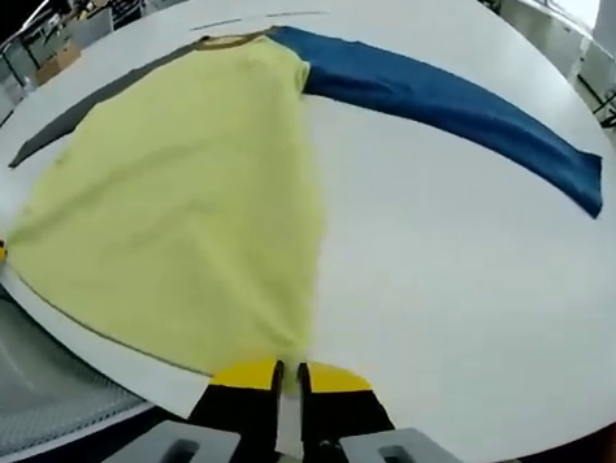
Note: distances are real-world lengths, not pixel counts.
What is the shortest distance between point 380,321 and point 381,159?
10.0cm

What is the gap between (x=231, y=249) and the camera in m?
0.148

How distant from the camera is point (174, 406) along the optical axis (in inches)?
4.37

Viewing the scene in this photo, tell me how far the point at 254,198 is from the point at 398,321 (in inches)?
4.21

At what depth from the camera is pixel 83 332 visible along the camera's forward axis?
5.20 inches

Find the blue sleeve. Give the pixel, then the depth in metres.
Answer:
[456, 109], 0.186 metres

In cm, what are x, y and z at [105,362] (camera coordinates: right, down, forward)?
(-12.4, 8.3, 12.3)

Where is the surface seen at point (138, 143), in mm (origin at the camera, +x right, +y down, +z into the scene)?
(-151, -79, 204)

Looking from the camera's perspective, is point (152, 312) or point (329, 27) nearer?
point (152, 312)

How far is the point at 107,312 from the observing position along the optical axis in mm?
136

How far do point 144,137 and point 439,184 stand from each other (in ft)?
0.788

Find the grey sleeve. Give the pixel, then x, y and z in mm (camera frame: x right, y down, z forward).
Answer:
[79,116], at (-360, -187, 298)

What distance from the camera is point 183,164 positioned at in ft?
0.601

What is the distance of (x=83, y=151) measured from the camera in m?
0.221

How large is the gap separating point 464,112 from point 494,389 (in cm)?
19.7

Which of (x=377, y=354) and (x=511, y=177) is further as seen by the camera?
(x=511, y=177)

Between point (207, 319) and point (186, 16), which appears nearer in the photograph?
point (207, 319)

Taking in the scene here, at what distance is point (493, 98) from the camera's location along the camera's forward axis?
0.628 feet

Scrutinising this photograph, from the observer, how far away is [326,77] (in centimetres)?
22.5
